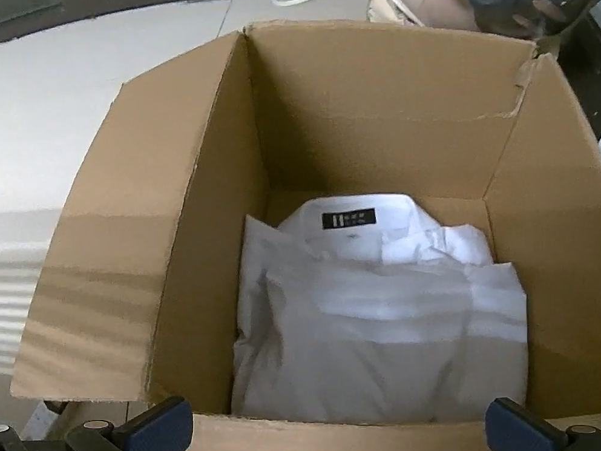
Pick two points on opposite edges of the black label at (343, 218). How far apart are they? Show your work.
Real span ~ 5.2 cm
Edge pixels: (322, 221), (375, 216)
Apparent span = sqrt((375 - 322)**2 + (221 - 216)**2) = 53 px
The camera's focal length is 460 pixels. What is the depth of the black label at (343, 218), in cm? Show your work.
Distance = focal length * real span / apparent span = 460 * 5.2 / 53 = 45.1 cm
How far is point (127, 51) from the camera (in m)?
0.62
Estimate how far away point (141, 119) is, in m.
0.28
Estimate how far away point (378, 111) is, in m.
0.39
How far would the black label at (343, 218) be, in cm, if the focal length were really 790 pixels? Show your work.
Distance = focal length * real span / apparent span = 790 * 5.2 / 53 = 77.5 cm
